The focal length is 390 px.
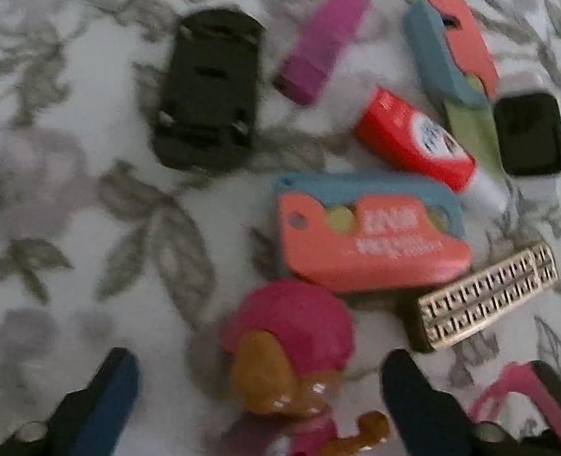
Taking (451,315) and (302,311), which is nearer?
(302,311)

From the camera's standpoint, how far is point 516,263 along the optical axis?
0.138 meters

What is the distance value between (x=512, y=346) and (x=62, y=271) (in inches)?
7.36

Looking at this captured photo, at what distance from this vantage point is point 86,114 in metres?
0.138

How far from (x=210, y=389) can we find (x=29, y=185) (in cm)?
10.3

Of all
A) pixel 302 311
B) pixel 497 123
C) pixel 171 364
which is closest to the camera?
pixel 302 311

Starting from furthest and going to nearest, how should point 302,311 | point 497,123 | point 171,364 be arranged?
point 497,123, point 171,364, point 302,311

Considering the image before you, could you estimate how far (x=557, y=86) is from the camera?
19.4 centimetres

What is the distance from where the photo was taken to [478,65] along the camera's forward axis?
0.516 ft

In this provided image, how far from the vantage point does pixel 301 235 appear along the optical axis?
119mm

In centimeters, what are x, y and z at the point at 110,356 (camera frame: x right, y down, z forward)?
(-4.8, 3.6, 9.7)

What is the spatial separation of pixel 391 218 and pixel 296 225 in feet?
0.108

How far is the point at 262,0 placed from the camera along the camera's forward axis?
168 mm

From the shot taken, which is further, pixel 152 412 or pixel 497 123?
pixel 497 123

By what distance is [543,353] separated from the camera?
0.147m

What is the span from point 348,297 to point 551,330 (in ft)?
0.366

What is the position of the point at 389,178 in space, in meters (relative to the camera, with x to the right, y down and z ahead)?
(0.039, -0.018, 0.134)

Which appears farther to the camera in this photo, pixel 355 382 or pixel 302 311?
pixel 355 382

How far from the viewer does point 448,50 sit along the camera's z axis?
0.157m

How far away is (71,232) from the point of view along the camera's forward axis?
12.6 cm

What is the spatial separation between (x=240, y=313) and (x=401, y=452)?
0.087 metres

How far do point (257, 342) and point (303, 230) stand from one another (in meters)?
0.039

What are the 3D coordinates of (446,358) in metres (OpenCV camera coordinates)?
(0.067, 0.051, 0.139)
